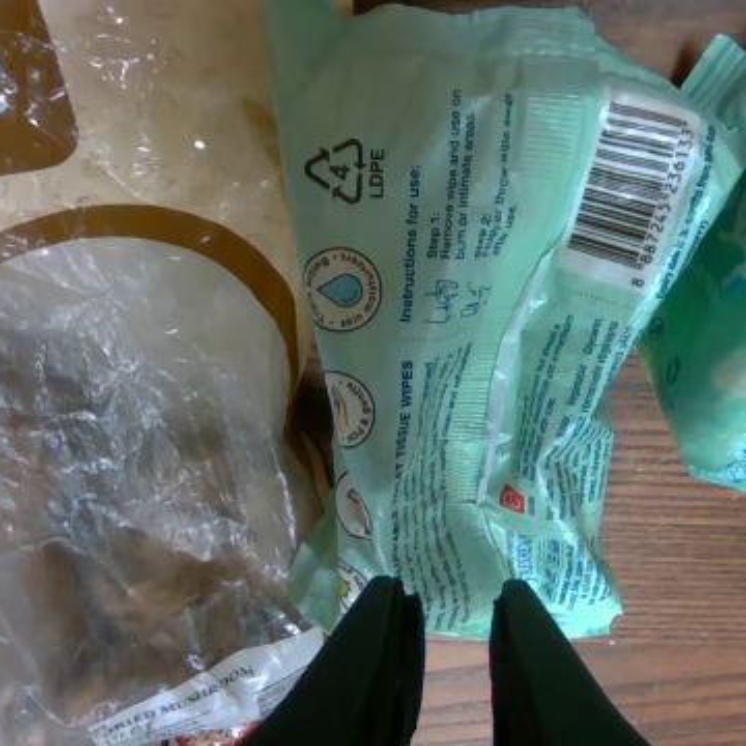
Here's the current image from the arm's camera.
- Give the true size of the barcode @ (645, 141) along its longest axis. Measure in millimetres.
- Probably 26mm.
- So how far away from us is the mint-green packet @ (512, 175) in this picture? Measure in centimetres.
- Its depth is about 9.5cm.
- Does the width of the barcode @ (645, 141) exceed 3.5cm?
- No.
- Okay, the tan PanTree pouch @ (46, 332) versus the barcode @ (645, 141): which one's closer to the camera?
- The barcode is nearer.
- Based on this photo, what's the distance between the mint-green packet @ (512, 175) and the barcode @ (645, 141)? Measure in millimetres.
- Close to 19mm.
